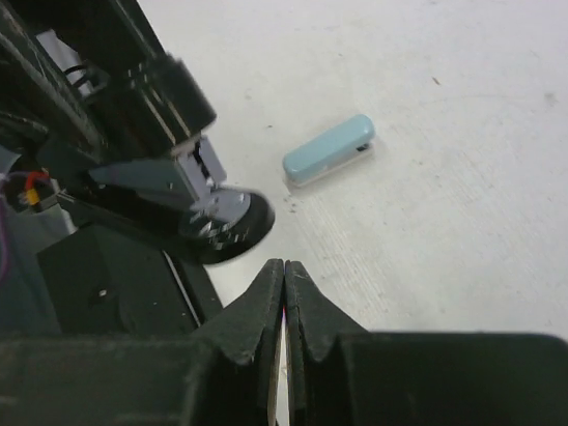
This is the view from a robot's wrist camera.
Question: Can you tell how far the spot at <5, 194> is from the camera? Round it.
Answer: 51 centimeters

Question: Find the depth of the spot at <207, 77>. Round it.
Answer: 54 centimeters

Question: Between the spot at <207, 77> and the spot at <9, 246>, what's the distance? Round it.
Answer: 32 centimeters

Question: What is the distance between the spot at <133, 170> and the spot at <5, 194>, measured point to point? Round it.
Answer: 46 centimeters

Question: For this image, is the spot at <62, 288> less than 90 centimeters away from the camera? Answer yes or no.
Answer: yes

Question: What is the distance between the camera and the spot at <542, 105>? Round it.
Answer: 46 centimeters

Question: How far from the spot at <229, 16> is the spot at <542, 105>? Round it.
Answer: 42 centimeters

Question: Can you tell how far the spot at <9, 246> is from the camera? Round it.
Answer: 49 centimeters

